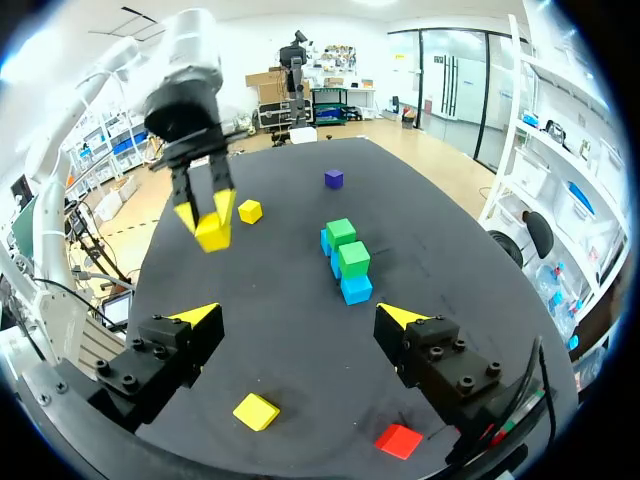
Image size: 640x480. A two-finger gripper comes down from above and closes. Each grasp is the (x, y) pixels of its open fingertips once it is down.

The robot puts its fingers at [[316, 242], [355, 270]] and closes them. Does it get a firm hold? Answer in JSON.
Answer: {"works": false, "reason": "finger_hits_object"}

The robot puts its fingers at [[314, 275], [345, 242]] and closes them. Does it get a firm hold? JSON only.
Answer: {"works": false, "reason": "slips"}

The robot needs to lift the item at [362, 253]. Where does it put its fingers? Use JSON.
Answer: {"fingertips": [[333, 280], [373, 270]]}

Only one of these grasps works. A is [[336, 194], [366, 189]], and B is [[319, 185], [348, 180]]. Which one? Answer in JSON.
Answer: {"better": "B", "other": "misses"}

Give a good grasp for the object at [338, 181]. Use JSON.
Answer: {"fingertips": [[316, 180], [352, 184]]}

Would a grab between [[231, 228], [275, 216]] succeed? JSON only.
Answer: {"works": false, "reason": "slips"}

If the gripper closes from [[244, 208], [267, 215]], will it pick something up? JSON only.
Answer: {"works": true}

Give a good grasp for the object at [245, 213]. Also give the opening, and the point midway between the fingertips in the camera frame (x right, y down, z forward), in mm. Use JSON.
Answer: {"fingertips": [[230, 222], [272, 210]], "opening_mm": 82, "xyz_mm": [-102, -31, 386]}

